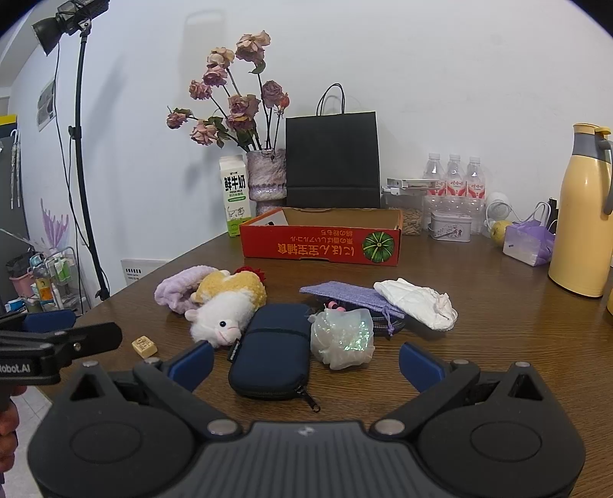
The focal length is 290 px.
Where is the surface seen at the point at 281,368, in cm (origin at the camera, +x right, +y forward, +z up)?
(-2.3, 23.8, -8.0)

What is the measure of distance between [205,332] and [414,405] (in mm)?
265

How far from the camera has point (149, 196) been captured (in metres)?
1.042

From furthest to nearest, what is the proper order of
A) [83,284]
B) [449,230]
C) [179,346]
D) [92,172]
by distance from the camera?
[83,284] > [92,172] > [449,230] > [179,346]

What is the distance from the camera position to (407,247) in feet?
2.026

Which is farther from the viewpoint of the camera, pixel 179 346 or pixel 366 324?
pixel 179 346

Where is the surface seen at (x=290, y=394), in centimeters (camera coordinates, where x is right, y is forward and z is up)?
(-1.5, 22.6, -10.0)

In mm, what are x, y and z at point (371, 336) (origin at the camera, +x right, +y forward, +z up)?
(57, 245, -54)

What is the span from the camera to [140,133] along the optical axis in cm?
94.1

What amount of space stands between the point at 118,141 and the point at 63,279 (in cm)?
89.3

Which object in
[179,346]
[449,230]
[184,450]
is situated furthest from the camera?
[449,230]

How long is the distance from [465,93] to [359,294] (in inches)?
28.30

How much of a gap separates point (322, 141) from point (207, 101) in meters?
0.498

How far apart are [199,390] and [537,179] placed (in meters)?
0.979

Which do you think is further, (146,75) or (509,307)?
(146,75)

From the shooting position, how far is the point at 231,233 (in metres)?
0.798

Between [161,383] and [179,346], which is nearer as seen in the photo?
[161,383]

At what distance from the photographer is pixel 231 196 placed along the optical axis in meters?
0.761

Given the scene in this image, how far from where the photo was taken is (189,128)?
2.900ft

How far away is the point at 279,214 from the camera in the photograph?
0.754m

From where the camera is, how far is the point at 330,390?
241 millimetres

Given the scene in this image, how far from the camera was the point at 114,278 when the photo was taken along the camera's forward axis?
4.288 ft

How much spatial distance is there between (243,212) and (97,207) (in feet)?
3.328
